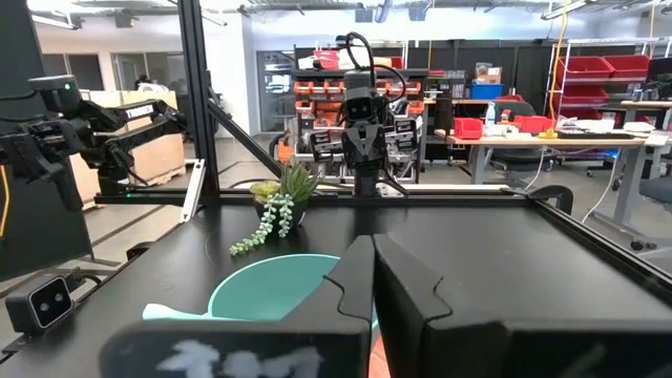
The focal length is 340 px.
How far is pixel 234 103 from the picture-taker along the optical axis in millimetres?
4989

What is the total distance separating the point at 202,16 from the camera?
0.700 metres

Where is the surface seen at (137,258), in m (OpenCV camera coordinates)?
(-0.309, 0.106, 0.522)

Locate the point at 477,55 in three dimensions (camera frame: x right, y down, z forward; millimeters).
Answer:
(1830, -1768, 4426)

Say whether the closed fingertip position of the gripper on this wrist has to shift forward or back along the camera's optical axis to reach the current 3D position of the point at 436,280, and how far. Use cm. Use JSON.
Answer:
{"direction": "back", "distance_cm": 3.7}

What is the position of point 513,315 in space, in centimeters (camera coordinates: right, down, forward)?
(20.4, 14.5, 39.1)

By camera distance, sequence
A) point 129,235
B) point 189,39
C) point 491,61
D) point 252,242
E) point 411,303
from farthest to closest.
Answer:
point 491,61 > point 129,235 > point 189,39 > point 252,242 > point 411,303

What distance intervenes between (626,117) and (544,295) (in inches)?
150.00

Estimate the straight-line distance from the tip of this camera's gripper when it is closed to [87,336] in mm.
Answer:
395

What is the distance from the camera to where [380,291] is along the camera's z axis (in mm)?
85

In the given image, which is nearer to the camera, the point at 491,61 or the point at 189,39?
the point at 189,39

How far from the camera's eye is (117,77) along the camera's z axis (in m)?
4.807

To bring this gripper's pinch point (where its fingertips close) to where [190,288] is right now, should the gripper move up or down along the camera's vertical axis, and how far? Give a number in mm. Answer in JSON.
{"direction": "down", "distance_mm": 110}

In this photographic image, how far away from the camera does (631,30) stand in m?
4.582

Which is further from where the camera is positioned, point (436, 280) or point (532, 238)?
point (532, 238)

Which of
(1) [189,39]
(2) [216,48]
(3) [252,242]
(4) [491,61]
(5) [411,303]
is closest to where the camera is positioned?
(5) [411,303]

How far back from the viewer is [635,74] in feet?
13.050

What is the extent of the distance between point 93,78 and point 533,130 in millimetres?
5479

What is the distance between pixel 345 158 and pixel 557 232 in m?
0.404

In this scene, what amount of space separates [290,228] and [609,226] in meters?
3.255

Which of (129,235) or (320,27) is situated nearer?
(129,235)

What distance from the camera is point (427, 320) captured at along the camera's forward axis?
5.7cm

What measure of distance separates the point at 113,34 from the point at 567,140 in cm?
555.8

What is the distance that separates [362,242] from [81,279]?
498mm

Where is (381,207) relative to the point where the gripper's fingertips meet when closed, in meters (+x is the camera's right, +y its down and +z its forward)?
(0.087, 0.019, 0.642)

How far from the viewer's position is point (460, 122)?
2.520 meters

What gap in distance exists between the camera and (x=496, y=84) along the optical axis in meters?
4.002
